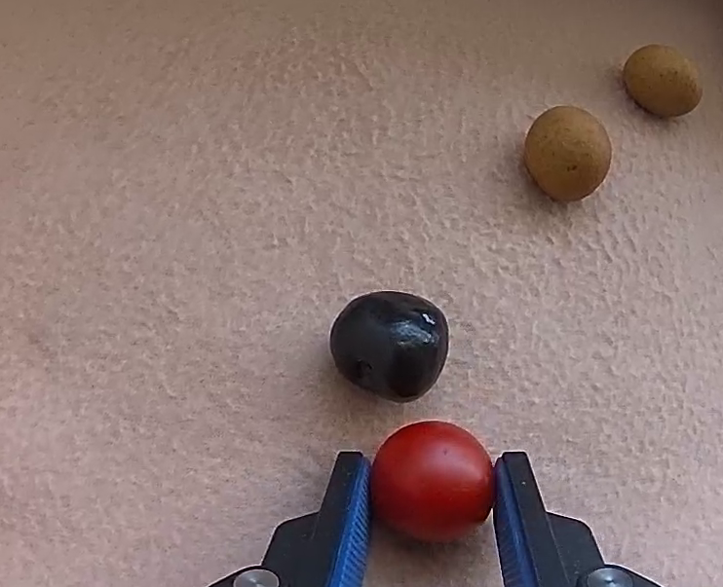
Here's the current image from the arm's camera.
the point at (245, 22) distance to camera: 16.6 centimetres.
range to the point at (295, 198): 14.7 centimetres.
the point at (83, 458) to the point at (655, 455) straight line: 13.7 centimetres.
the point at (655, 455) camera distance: 13.8 centimetres.
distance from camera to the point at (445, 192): 15.6 centimetres.
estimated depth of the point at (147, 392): 12.0 centimetres.
